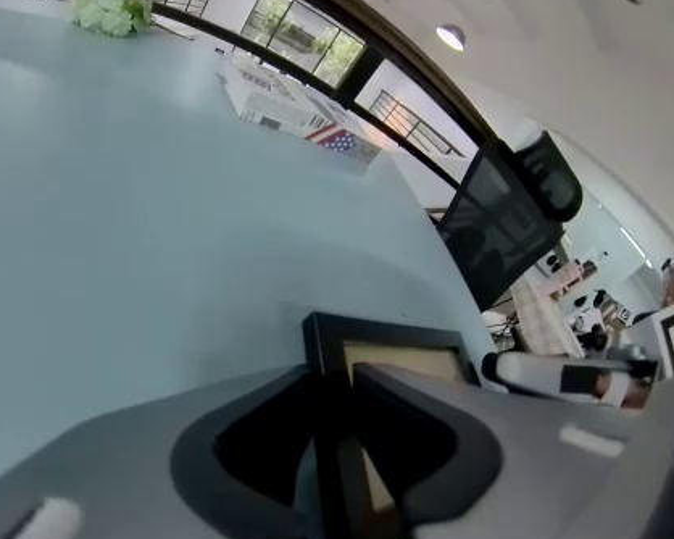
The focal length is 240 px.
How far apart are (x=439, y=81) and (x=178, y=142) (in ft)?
2.31

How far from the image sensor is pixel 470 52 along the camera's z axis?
3398 millimetres

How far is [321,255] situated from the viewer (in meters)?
0.17

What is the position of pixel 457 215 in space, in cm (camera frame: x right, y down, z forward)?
(38.0, -16.4, 71.5)

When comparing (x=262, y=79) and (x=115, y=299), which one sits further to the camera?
(x=262, y=79)

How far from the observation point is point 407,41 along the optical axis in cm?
44.6

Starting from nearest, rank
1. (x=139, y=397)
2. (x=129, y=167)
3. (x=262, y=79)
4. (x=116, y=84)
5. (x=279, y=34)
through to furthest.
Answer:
(x=139, y=397), (x=129, y=167), (x=116, y=84), (x=262, y=79), (x=279, y=34)

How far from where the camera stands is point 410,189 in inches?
18.54

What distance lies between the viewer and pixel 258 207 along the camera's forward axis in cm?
16.3

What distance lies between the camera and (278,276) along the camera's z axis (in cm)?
14.0

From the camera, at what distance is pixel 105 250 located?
82 mm

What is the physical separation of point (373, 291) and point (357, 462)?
0.12 meters

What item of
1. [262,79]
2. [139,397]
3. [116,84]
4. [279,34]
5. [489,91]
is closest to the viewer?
[139,397]

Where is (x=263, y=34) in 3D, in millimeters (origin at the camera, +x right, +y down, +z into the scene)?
(-1580, -5235, 3847)

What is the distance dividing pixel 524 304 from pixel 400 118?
5.42 m

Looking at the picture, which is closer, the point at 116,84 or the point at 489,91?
the point at 116,84

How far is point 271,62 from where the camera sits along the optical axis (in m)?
0.47

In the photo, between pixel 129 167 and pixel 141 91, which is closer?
pixel 129 167

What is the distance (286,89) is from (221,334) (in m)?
0.34

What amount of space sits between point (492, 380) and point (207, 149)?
0.917 ft

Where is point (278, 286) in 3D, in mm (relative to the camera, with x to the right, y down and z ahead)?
(-33, 10, 136)

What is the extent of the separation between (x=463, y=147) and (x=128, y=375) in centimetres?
485.6

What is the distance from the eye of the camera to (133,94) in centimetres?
14.0
